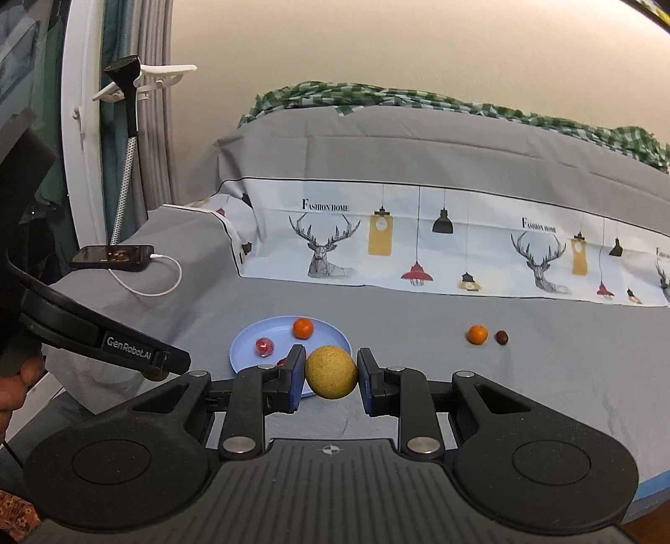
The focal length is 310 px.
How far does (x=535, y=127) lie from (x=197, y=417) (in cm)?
99.8

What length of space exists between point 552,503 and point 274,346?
1.635ft

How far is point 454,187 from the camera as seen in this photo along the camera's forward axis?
29.63 inches

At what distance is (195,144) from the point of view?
3.413 ft

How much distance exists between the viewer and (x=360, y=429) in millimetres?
377

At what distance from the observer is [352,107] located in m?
0.78

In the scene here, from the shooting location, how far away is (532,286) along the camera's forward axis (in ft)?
2.31

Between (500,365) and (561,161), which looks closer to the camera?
(500,365)

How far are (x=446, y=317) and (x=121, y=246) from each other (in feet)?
2.14

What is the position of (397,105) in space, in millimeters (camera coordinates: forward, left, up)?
(774, -182, 497)

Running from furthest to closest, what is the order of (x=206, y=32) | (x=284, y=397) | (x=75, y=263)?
(x=206, y=32)
(x=75, y=263)
(x=284, y=397)

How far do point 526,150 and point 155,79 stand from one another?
1093 millimetres

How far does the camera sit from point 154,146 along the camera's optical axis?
0.94m

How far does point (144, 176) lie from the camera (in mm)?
880

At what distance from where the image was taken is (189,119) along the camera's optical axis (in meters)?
1.00

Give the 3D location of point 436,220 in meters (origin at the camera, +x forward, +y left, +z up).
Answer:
(0.777, -0.270, 0.157)

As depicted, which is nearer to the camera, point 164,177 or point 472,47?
point 472,47

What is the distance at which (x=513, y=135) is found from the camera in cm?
69.1

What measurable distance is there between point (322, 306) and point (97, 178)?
0.97m

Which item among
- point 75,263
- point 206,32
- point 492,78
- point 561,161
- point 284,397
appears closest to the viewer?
point 284,397

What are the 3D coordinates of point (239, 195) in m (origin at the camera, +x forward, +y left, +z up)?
(0.834, 0.264, 0.240)

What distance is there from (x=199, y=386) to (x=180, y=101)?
128.2cm

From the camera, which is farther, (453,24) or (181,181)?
(181,181)
